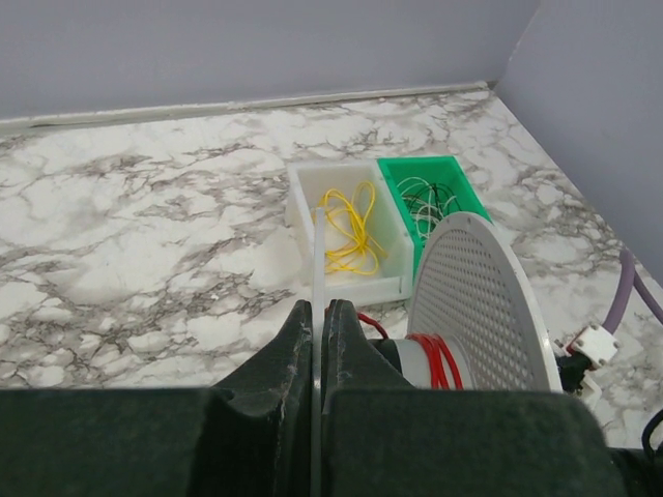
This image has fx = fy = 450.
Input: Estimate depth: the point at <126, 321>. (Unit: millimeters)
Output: Around 480 mm
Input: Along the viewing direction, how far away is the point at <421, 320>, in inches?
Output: Around 9.0 in
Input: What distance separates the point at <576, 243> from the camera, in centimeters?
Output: Around 69.1 cm
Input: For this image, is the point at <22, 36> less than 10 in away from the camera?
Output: No
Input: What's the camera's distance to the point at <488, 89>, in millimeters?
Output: Around 900 mm
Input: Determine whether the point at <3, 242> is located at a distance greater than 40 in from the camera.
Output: No
